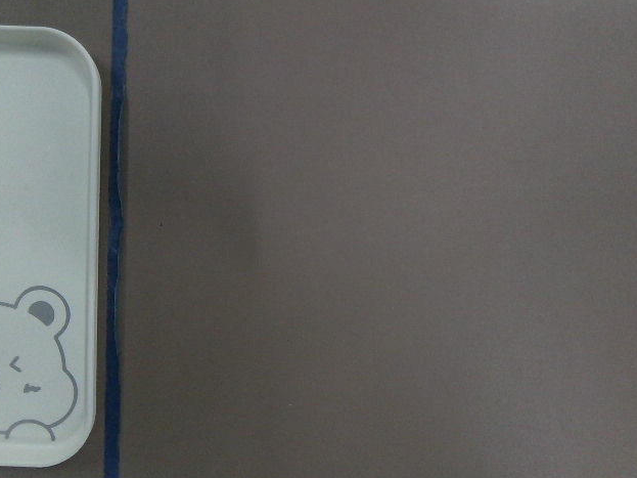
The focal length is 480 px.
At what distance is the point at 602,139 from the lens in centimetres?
30.9

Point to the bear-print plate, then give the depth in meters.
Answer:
[44, 201], 0.298 meters

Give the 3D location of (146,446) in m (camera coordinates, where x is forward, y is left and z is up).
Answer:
(0.309, 0.112, -0.136)

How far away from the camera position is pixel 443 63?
0.303 metres

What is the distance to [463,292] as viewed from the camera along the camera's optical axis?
0.311 meters

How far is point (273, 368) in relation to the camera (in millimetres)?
310

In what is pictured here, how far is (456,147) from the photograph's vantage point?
306mm

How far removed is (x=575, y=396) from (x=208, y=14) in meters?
0.344

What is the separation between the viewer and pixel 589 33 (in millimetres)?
305

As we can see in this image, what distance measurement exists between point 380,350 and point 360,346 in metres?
0.014

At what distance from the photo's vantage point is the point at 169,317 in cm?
30.6

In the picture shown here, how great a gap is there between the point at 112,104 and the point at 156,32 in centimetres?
5.3

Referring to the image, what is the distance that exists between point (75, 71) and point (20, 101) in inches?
1.53

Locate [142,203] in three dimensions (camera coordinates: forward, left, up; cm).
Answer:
(30.2, 11.1, 2.3)

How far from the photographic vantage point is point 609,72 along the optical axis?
30.6cm
